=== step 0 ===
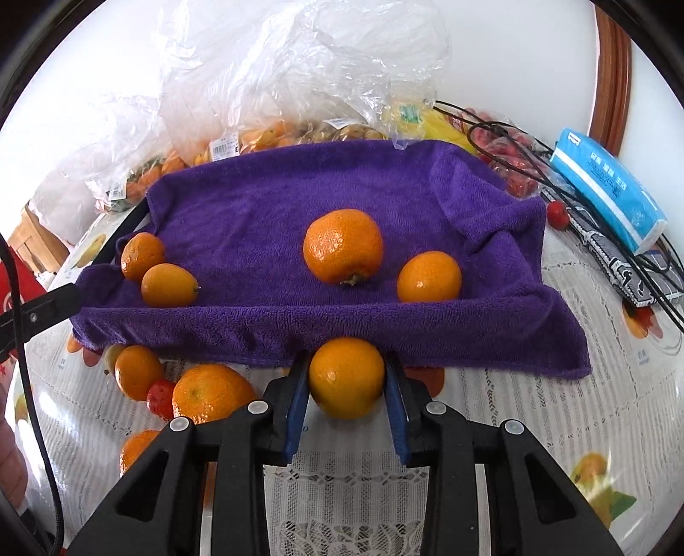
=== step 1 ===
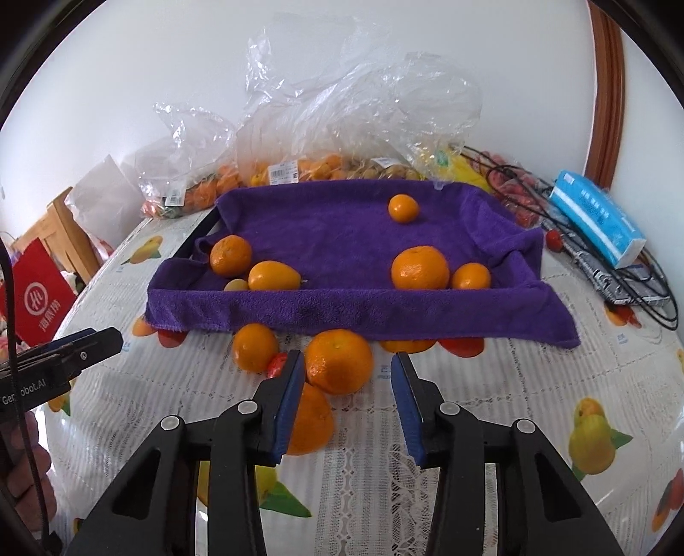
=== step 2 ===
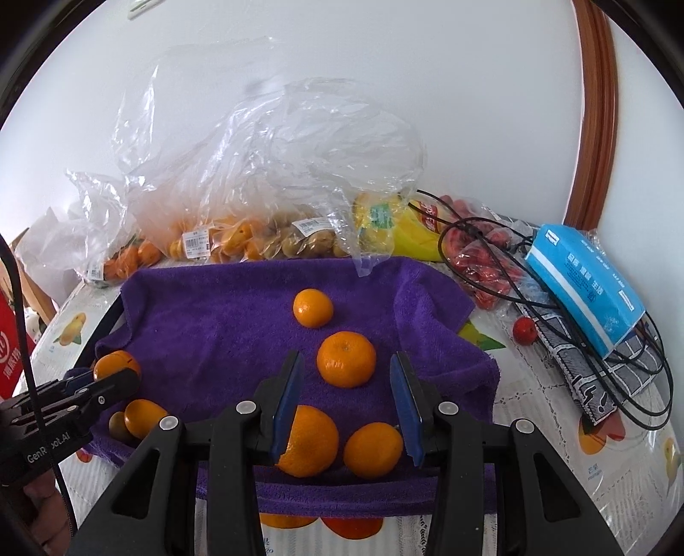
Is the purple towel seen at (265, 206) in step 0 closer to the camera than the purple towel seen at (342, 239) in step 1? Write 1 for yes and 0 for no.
1
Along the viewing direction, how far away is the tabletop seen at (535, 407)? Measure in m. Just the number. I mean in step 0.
0.10
